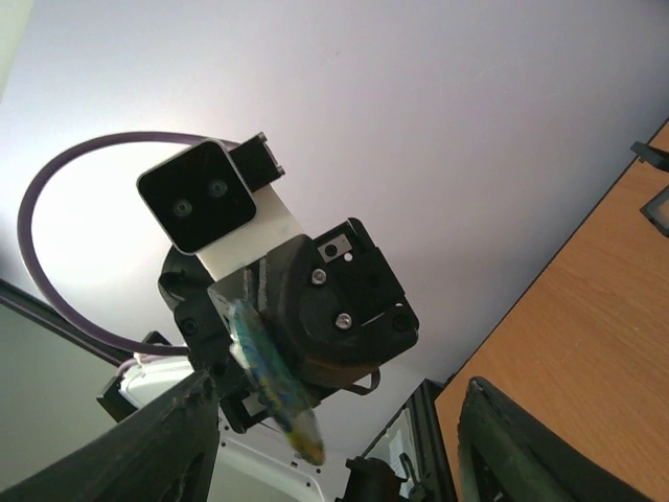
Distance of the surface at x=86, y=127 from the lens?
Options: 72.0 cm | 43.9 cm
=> 72.0 cm
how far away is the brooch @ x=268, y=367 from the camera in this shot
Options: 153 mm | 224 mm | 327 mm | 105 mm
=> 105 mm
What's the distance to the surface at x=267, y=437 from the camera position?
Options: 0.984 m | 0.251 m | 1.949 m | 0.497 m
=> 0.497 m
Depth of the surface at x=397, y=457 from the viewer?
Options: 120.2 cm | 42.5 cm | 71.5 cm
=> 71.5 cm
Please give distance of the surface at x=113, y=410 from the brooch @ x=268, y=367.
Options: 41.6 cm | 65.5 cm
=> 41.6 cm
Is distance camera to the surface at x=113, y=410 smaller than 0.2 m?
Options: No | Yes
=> No
